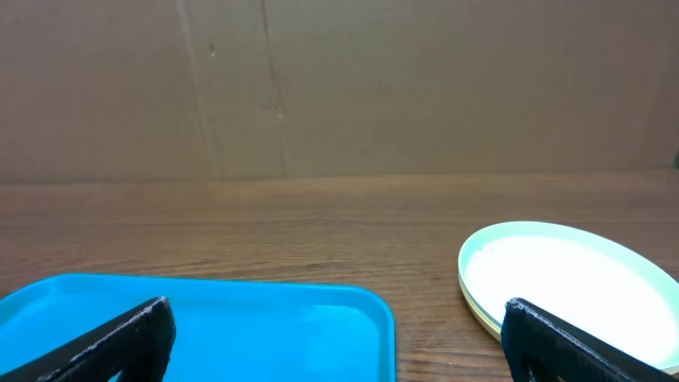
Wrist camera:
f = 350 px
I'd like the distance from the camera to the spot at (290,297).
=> Approx. 34.8cm
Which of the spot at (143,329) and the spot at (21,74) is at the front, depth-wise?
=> The spot at (143,329)
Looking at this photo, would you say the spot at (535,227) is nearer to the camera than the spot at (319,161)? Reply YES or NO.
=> YES
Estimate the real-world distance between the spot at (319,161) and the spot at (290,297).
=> Approx. 32.8cm
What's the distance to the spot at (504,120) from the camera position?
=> Approx. 56.4cm
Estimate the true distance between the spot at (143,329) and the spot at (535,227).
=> Approx. 40.8cm
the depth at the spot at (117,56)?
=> Approx. 59.4cm
